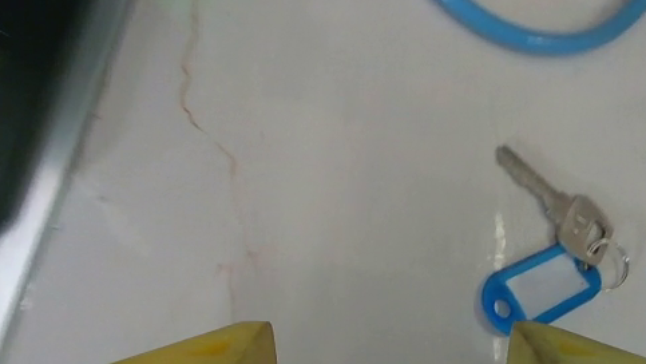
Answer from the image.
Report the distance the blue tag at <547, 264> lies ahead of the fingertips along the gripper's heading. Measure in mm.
~77 mm
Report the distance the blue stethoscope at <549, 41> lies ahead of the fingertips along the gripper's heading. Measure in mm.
~136 mm
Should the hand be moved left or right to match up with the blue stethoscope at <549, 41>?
Right
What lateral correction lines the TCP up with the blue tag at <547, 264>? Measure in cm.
5.4 cm to the right
